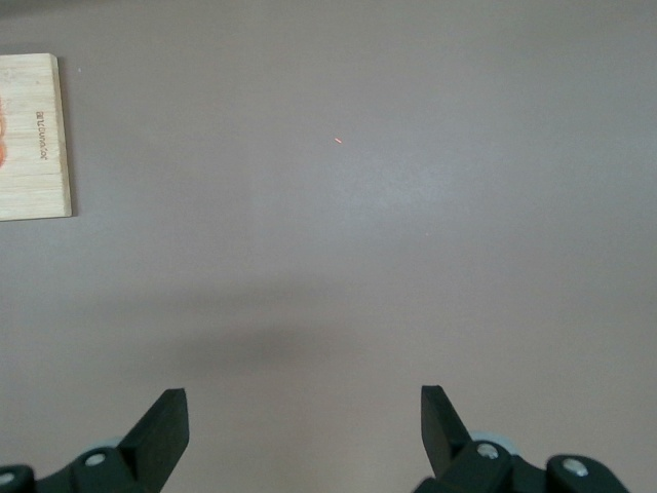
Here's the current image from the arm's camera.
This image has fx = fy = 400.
1. Camera-to-surface at (256, 438) range? Answer in inches. Tell me briefly.
About 24.5 inches from the camera.
2. Calculate the distance from the surface at (46, 106) to the surface at (400, 377). Answer in inches. Tell me briefly.
It's about 26.4 inches.
3. Estimate the true distance between the surface at (202, 66) and the surface at (55, 63). Answer in inches. Tell me briefly.
approx 8.7 inches
4. What's the camera's distance to the surface at (114, 67)? Answer in inches. Tell me briefly.
Approximately 23.3 inches.
5. Estimate how far the surface at (114, 67) lies from the surface at (617, 424) in the physical scene. Answer in inches. Tell me briefly.
Looks like 37.6 inches.
6. Give me the depth of the surface at (202, 66). Answer in inches. Tell me briefly.
23.3 inches, roughly.
